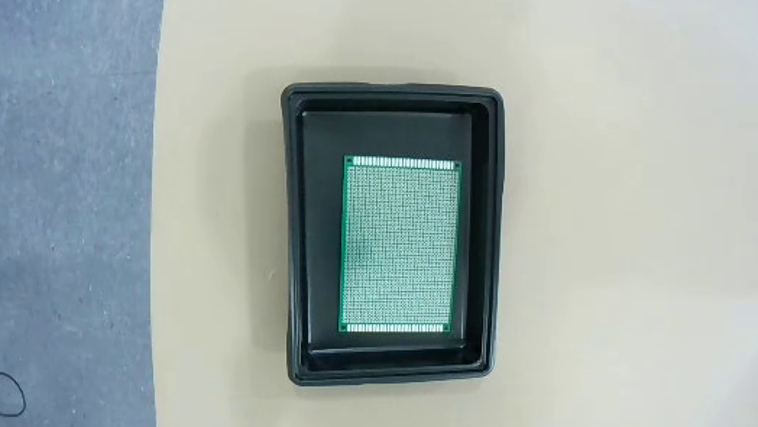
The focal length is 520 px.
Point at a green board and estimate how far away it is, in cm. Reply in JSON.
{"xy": [399, 222], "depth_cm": 34.5}
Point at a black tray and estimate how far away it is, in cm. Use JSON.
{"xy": [333, 120], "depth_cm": 32.7}
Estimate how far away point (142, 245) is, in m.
1.21
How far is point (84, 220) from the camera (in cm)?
119.2
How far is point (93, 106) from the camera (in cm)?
113.3
